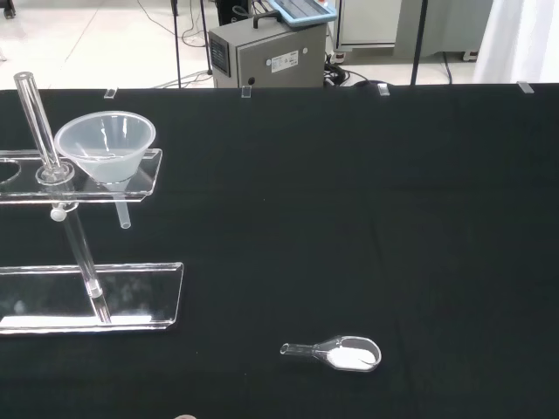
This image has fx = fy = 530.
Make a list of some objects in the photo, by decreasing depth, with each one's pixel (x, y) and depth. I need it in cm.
gray metal box: [273, 54]; 173.9 cm
white curtain: [521, 43]; 155.0 cm
clear glass scoop: [347, 353]; 57.8 cm
white plastic funnel: [110, 147]; 53.1 cm
clear acrylic funnel stand: [105, 157]; 53.0 cm

